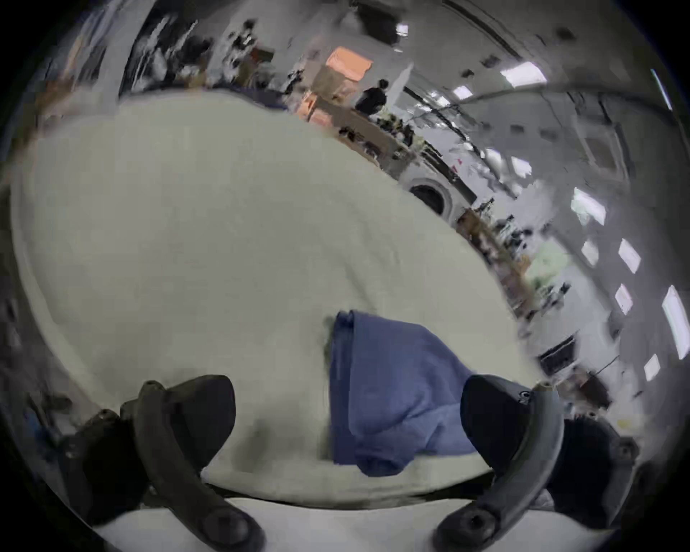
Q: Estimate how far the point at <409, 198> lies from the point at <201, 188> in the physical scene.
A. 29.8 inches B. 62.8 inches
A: A. 29.8 inches
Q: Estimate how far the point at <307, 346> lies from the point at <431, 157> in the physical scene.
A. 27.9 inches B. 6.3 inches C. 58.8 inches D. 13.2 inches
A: C. 58.8 inches
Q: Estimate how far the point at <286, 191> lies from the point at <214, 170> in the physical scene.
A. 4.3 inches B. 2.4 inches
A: A. 4.3 inches
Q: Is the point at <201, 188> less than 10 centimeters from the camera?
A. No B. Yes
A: A. No
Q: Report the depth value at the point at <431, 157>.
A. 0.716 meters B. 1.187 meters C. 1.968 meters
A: B. 1.187 meters
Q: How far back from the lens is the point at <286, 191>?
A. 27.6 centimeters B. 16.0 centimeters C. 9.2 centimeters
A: A. 27.6 centimeters
